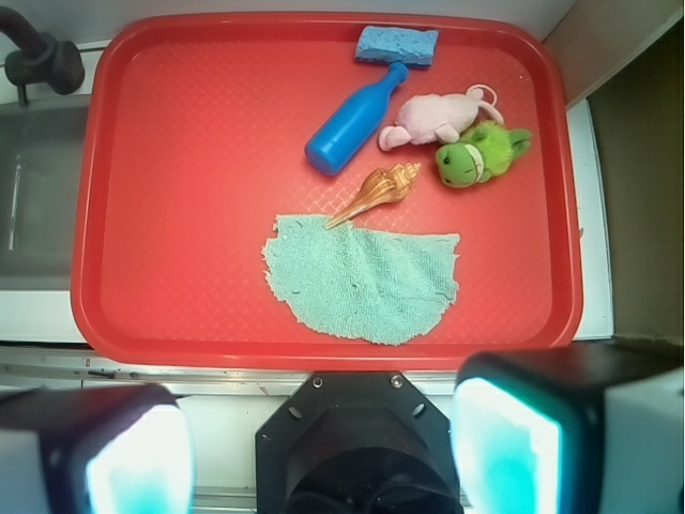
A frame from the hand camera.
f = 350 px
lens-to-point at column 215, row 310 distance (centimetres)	29.0
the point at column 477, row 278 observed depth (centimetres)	29.6
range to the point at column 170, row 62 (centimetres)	30.9
